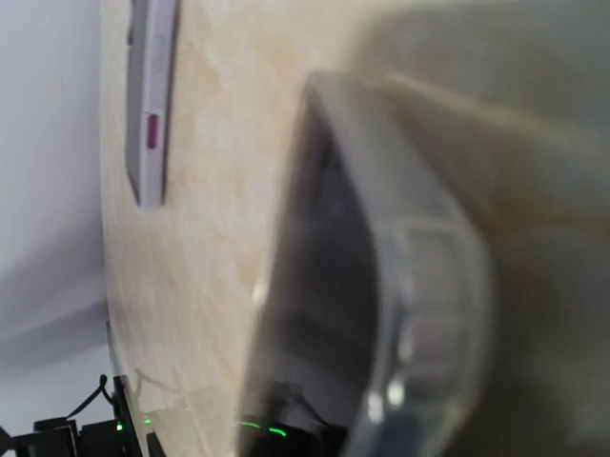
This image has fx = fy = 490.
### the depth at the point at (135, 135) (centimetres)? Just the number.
26.1

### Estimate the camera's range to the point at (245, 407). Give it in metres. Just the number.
0.179

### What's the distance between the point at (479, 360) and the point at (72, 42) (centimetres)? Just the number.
64.5

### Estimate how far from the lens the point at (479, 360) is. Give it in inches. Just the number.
2.8

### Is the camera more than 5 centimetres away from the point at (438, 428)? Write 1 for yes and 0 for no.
1

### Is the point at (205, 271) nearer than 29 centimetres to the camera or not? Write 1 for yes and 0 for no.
1

